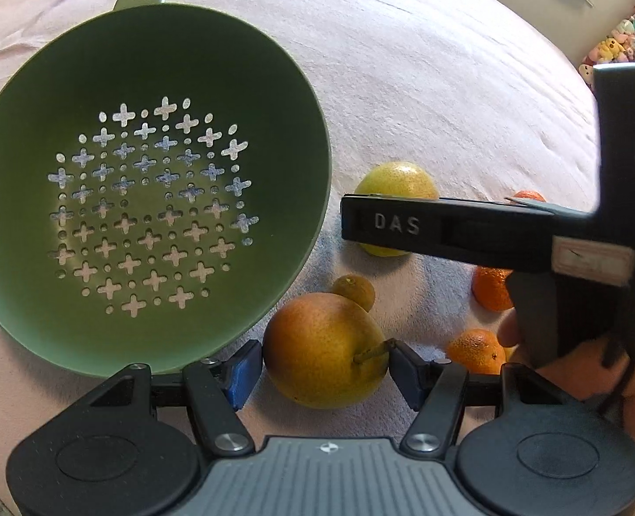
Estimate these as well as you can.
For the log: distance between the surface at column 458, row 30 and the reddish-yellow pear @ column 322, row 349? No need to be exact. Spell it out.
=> Sixty-six centimetres
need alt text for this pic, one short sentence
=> Black gripper holding a round fruit beside a green colander on a pale cloth.
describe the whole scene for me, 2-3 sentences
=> A black gripper has its jaws around a round yellow-orange fruit with a stem, over a pale cloth-covered surface. A green bowl with cross-shaped holes sits to the left, and more yellow and orange fruit lies nearby. Part of a hand is visible at the right edge, next to a black device marked DAS.
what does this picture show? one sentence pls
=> It shows a hand-held gripper closing on a yellow-orange fruit, with a green perforated bowl and other fruit on a light cloth.
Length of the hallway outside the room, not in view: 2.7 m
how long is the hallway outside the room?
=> 2.7 m
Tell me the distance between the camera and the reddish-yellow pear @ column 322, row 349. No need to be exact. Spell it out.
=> Thirteen centimetres
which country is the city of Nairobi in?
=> Kenya
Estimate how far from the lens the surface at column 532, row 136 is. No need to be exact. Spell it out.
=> Thirty-eight centimetres
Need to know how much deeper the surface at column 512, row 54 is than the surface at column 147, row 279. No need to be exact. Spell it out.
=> Thirty-seven centimetres
